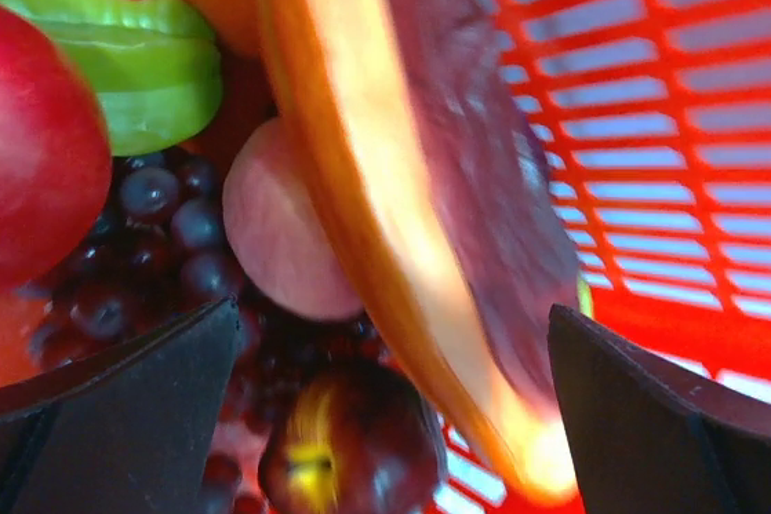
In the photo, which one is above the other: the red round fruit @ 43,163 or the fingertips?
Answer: The red round fruit @ 43,163
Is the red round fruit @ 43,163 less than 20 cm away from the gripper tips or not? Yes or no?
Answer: Yes
